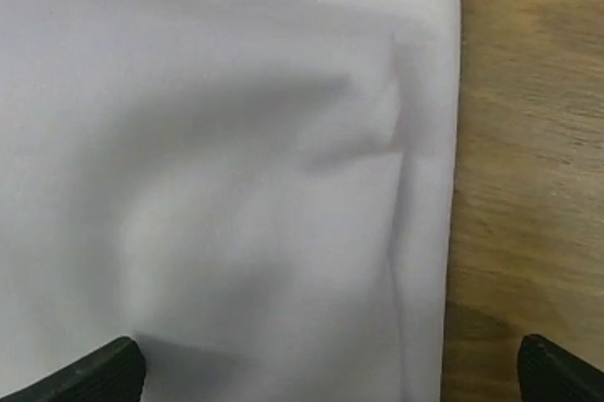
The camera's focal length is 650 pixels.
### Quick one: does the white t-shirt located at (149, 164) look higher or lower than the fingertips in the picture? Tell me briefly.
The white t-shirt located at (149, 164) is higher in the picture.

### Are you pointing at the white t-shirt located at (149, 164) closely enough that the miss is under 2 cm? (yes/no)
No.

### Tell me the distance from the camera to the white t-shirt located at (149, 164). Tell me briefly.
It's roughly 13.6 cm from the lens.

